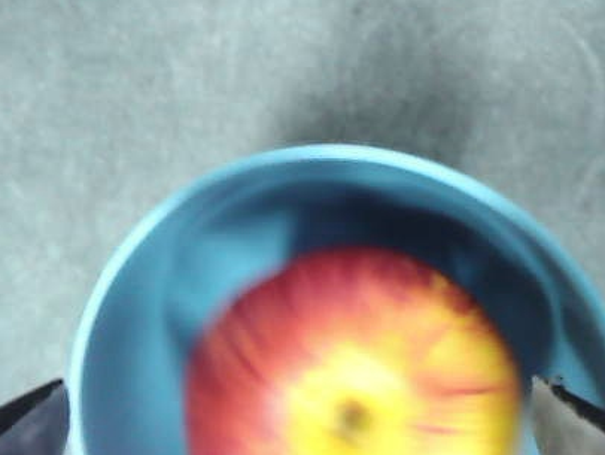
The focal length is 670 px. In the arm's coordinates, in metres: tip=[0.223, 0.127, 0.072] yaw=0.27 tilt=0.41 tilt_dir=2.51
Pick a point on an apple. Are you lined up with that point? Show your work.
Apple: at (355, 418)
Spot straight below the gripper: (309, 397)
Gap right in the picture: about 0.010 m
Gap up in the picture: about -0.003 m
Picture right, in the arm's axes = (cos(yaw), sin(yaw)) = (cos(0.27), sin(0.27)) = (0.964, 0.267)
Picture up, in the arm's axes = (-sin(yaw), cos(yaw)) = (-0.267, 0.964)
Move = gap right * picture right + gap up * picture up = 0.010 * (0.964, 0.267) + (-0.003) * (-0.267, 0.964) = (0.010, 0.000) m
Target = tip + move = (0.223, 0.127) + (0.010, 0.000) = (0.233, 0.127) m
Length of the move = sqrt(0.010^2 + 0.000^2) = 0.010 m
Lined up (within 0.02 m)? 0.010 < 0.02, so yes
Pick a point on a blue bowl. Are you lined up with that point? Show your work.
Blue bowl: at (128, 360)
Spot straight below the gripper: (309, 397)
Gap right in the picture: about -0.052 m
Gap up in the picture: about 0.001 m
Picture right, in the arm's axes = (cos(yaw), sin(yaw)) = (cos(0.27), sin(0.27)) = (0.964, 0.267)
Picture up, in the arm's axes = (-sin(yaw), cos(yaw)) = (-0.267, 0.964)
Move = gap right * picture right + gap up * picture up = -0.052 * (0.964, 0.267) + 0.001 * (-0.267, 0.964) = (-0.050, -0.013) m
Target = tip + move = (0.223, 0.127) + (-0.050, -0.013) = (0.173, 0.114) m
Length of the move = sqrt((-0.050)^2 + (-0.013)^2) = 0.052 m
Lined up (within 0.02 m)? 0.052 >= 0.02, so no
